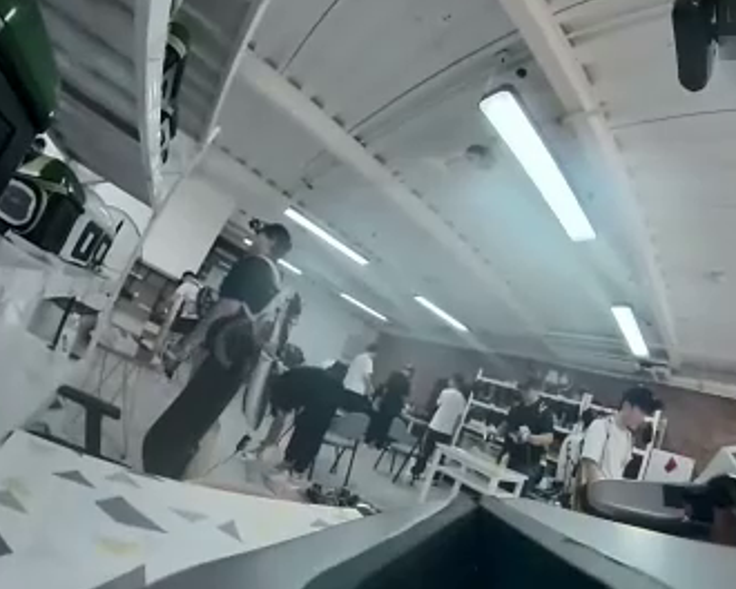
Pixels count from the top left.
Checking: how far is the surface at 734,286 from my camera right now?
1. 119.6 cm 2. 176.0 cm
2.
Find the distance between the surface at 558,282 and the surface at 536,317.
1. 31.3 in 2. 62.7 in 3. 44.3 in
3.
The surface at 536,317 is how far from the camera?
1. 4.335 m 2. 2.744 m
1.
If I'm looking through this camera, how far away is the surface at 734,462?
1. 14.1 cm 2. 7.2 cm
1.
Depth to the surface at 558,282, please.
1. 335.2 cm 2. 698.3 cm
1.
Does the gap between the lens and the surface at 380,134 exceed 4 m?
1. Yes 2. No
2.
